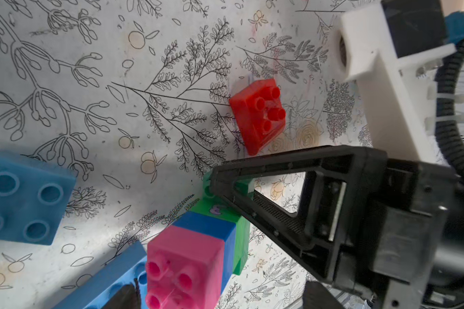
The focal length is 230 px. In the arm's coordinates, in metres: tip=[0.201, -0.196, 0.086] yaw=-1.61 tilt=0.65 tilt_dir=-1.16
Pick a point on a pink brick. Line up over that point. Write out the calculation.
Pink brick: at (185, 275)
Spot straight below the gripper: (209, 282)
Error right in the image ≈ -0.007 m
Error up in the image ≈ 0.001 m
Image right, in the arm's axes = (cos(yaw), sin(yaw)) = (cos(-1.61), sin(-1.61)) = (-0.039, -0.999)
Image up, in the arm's axes = (-sin(yaw), cos(yaw)) = (0.999, -0.039)
Move = error right * image right + error up * image up = -0.007 * (-0.039, -0.999) + 0.001 * (0.999, -0.039) = (0.001, 0.007) m
Goal = tip + move = (0.201, -0.196) + (0.001, 0.007) = (0.202, -0.189) m
Distance to move = sqrt(0.001^2 + 0.007^2) = 0.007 m
Lined up before moving (within 0.02 m)? 0.007 < 0.02, so yes
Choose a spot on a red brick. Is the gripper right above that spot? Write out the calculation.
Red brick: at (259, 113)
Spot straight below the gripper: (209, 282)
Error right in the image ≈ 0.075 m
Error up in the image ≈ 0.065 m
Image right, in the arm's axes = (cos(yaw), sin(yaw)) = (cos(-1.61), sin(-1.61)) = (-0.039, -0.999)
Image up, in the arm's axes = (-sin(yaw), cos(yaw)) = (0.999, -0.039)
Move = error right * image right + error up * image up = 0.075 * (-0.039, -0.999) + 0.065 * (0.999, -0.039) = (0.062, -0.077) m
Goal = tip + move = (0.201, -0.196) + (0.062, -0.077) = (0.263, -0.273) m
Distance to move = sqrt(0.062^2 + (-0.077)^2) = 0.099 m
Lined up (within 0.02 m)? 0.099 >= 0.02, so no
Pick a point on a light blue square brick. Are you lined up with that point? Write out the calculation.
Light blue square brick: at (18, 199)
Spot straight below the gripper: (209, 282)
Error right in the image ≈ -0.063 m
Error up in the image ≈ 0.034 m
Image right, in the arm's axes = (cos(yaw), sin(yaw)) = (cos(-1.61), sin(-1.61)) = (-0.039, -0.999)
Image up, in the arm's axes = (-sin(yaw), cos(yaw)) = (0.999, -0.039)
Move = error right * image right + error up * image up = -0.063 * (-0.039, -0.999) + 0.034 * (0.999, -0.039) = (0.036, 0.062) m
Goal = tip + move = (0.201, -0.196) + (0.036, 0.062) = (0.237, -0.134) m
Distance to move = sqrt(0.036^2 + 0.062^2) = 0.072 m
Lined up (within 0.02 m)? 0.072 >= 0.02, so no
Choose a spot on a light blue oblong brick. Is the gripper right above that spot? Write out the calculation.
Light blue oblong brick: at (94, 302)
Spot straight below the gripper: (209, 282)
Error right in the image ≈ -0.041 m
Error up in the image ≈ -0.027 m
Image right, in the arm's axes = (cos(yaw), sin(yaw)) = (cos(-1.61), sin(-1.61)) = (-0.039, -0.999)
Image up, in the arm's axes = (-sin(yaw), cos(yaw)) = (0.999, -0.039)
Move = error right * image right + error up * image up = -0.041 * (-0.039, -0.999) + (-0.027) * (0.999, -0.039) = (-0.025, 0.042) m
Goal = tip + move = (0.201, -0.196) + (-0.025, 0.042) = (0.176, -0.154) m
Distance to move = sqrt((-0.025)^2 + 0.042^2) = 0.049 m
Lined up (within 0.02 m)? 0.049 >= 0.02, so no
